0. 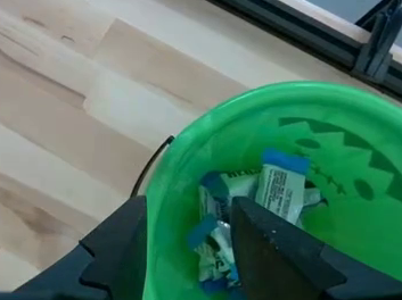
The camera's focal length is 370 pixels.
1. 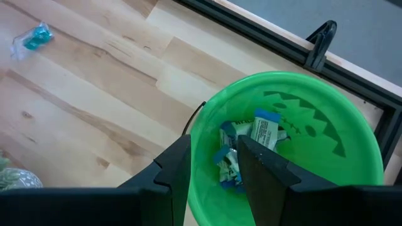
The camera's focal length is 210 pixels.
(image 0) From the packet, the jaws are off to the left as seen in the photo.
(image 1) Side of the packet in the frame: right.
